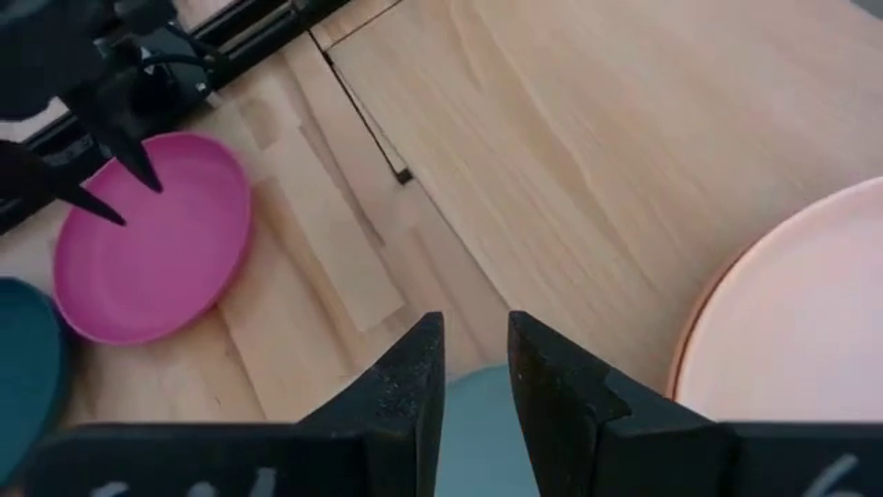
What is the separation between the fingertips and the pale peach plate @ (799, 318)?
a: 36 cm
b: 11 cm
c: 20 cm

b

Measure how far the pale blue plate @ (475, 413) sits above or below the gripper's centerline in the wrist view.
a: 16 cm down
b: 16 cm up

a

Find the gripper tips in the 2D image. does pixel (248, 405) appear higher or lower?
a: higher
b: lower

b

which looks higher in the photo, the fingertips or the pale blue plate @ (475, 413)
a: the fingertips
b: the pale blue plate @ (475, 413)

a

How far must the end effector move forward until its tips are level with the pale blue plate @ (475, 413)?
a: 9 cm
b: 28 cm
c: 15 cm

c

